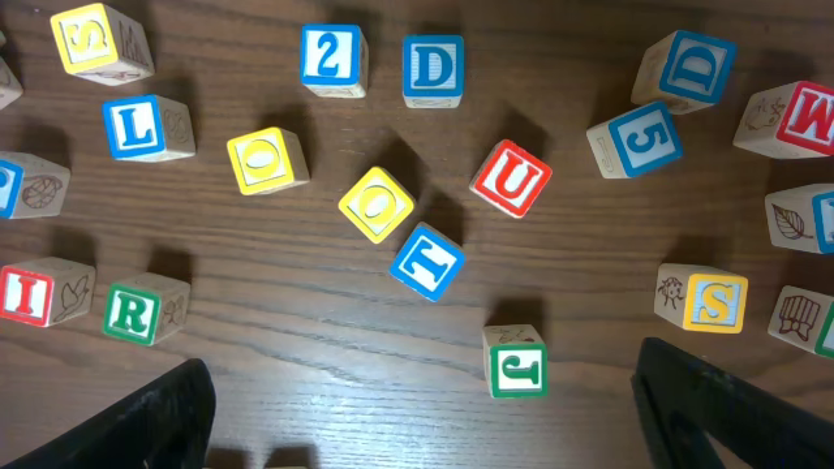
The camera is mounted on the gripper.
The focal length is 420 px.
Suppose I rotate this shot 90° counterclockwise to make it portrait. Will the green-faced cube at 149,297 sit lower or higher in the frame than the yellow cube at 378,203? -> lower
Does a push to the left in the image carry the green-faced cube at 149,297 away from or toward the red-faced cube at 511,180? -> away from
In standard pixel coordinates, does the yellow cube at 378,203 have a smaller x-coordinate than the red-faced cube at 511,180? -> yes
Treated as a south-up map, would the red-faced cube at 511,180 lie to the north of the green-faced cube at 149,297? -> no
